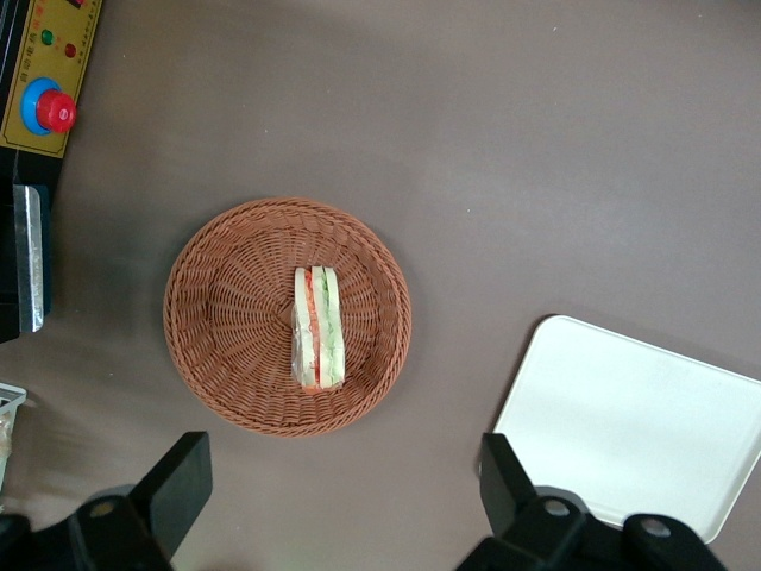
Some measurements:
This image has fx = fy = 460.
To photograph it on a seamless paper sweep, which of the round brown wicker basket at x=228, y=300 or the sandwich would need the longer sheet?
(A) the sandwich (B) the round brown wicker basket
(B) the round brown wicker basket

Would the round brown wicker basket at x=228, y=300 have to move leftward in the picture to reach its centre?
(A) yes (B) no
(B) no

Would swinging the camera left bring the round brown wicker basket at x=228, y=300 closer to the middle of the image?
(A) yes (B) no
(A) yes

